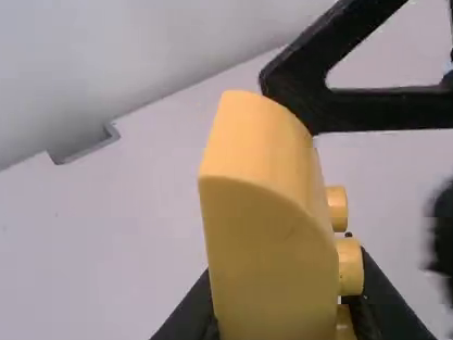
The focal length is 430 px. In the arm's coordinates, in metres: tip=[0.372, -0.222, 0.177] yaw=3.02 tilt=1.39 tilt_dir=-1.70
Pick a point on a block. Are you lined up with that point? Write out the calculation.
Block: at (264, 234)
Spot straight below the gripper: (289, 271)
Gap right in the image ≈ -0.004 m
Gap up in the image ≈ -0.017 m (measured in the arm's xy plane; from this camera angle, the point appears above the landing spot)
Image right, in the arm's axes = (cos(yaw), sin(yaw)) = (cos(3.02), sin(3.02)) = (-0.993, 0.121)
Image up, in the arm's axes = (-sin(yaw), cos(yaw)) = (-0.121, -0.993)
Move = gap right × image right + gap up × image up = -0.004 × (-0.993, 0.121) + (-0.017) × (-0.121, -0.993) = (0.006, 0.016) m
Target = tip + move = (0.372, -0.222) + (0.006, 0.016) = (0.378, -0.206) m
Distance to move = √(0.006² + 0.016²) = 0.017 m
Lined up (within 0.02 m)? 0.017 < 0.02, so yes
